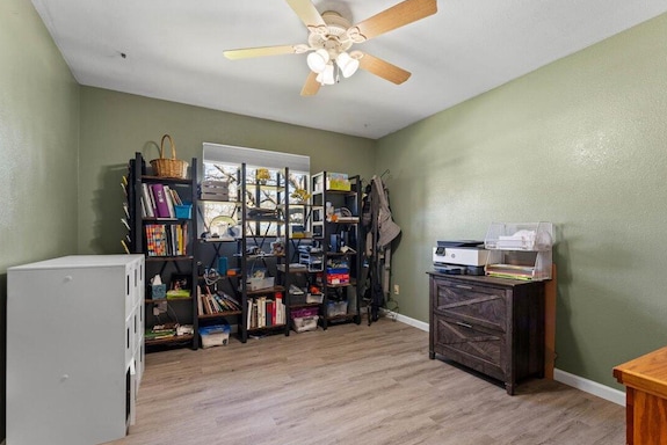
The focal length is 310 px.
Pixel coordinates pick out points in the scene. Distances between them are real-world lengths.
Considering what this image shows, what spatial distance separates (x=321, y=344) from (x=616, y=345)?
7.83ft

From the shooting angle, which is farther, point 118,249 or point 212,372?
point 118,249

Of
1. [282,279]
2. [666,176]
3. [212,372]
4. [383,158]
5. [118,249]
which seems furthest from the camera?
[383,158]

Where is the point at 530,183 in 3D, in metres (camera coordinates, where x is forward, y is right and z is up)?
(2.60, 1.70, 0.33)

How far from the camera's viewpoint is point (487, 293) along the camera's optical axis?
2320 mm

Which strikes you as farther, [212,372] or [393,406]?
[212,372]

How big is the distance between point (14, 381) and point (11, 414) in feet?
0.52

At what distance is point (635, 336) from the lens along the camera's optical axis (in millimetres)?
1968

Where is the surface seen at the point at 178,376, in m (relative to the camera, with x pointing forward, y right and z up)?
(2.50, -1.25, -1.24)

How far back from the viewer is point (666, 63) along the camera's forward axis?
6.18ft

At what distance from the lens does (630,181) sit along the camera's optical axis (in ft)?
6.62

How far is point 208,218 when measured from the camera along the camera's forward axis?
11.3ft

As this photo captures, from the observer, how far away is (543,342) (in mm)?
2370

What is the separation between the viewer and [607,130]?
214 cm

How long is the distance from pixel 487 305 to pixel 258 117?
10.5ft

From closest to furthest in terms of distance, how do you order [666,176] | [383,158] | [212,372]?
[666,176], [212,372], [383,158]

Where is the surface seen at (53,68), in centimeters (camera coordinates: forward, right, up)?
(234, -203, 112)

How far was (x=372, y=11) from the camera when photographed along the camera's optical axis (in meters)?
1.97

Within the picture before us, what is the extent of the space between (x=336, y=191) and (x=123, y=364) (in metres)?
2.70

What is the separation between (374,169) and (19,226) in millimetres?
3766

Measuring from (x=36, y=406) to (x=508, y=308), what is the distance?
112 inches

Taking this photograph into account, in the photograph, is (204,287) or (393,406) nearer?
(393,406)

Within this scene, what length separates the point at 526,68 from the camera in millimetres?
2579
